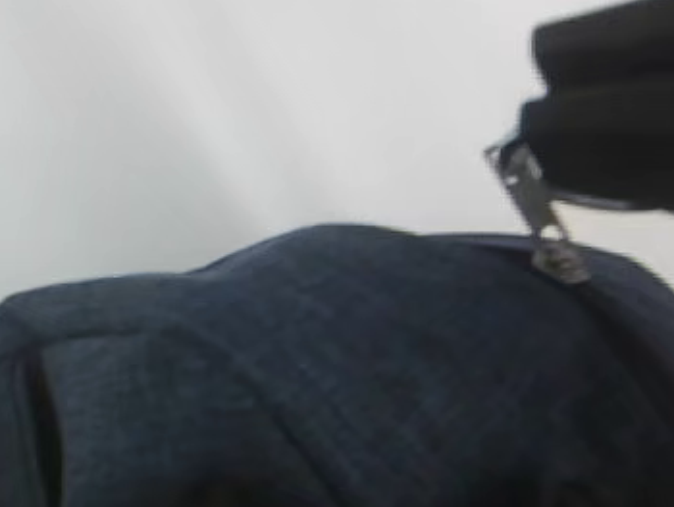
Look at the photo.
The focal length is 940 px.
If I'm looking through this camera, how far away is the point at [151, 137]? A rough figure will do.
13 inches
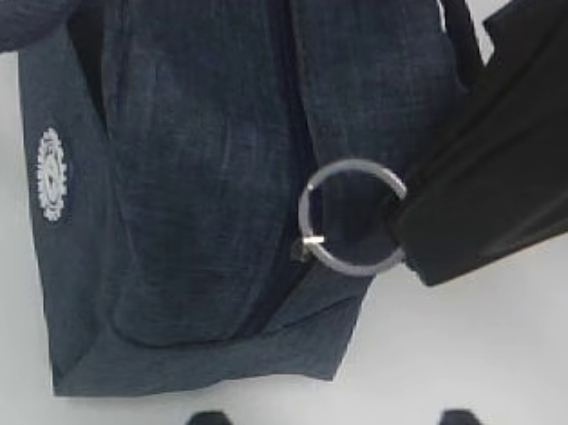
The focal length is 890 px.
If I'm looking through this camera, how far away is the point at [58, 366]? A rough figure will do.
14 inches
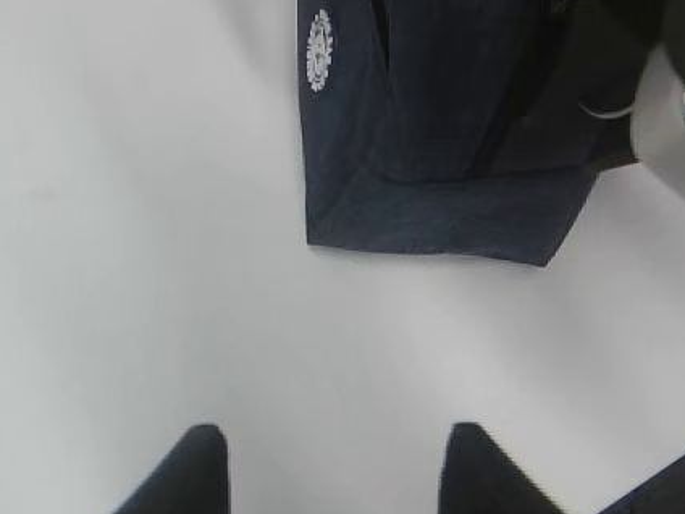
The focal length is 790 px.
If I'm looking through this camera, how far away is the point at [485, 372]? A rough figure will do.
15 inches
